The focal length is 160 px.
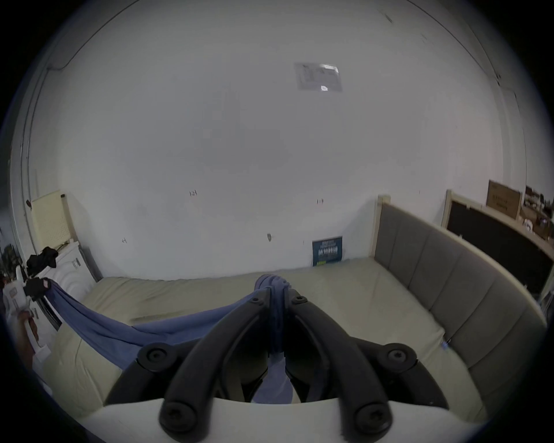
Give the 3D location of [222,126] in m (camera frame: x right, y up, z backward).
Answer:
(-0.244, 0.428, -0.628)

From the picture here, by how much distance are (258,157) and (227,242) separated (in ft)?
1.468

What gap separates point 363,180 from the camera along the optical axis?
30.11 inches

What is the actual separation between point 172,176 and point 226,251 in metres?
0.476

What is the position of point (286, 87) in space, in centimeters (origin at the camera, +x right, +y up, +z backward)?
(4.2, 61.4, -58.6)

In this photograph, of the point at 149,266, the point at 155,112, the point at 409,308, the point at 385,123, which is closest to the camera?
the point at 409,308

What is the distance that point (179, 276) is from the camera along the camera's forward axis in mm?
863

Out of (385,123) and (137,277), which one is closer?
(385,123)

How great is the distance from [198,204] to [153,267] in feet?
1.858

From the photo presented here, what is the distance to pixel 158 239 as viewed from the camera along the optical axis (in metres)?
0.777

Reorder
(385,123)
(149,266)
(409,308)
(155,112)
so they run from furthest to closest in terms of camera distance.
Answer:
(149,266), (385,123), (155,112), (409,308)

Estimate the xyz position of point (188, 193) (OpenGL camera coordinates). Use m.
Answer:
(-0.430, 0.137, -0.715)

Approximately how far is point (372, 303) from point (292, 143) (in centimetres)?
75.1

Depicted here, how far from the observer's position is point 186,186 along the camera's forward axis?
0.704 meters

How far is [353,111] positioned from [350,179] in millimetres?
357

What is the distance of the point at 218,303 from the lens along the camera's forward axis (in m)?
0.640

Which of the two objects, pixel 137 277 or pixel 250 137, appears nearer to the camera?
pixel 250 137

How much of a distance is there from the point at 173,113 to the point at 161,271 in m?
0.917

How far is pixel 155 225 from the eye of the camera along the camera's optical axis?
751 mm

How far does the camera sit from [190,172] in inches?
26.89

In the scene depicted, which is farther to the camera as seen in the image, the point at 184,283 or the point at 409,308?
the point at 184,283

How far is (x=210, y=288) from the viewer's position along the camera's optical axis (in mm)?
742

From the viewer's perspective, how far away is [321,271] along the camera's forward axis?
0.793 metres
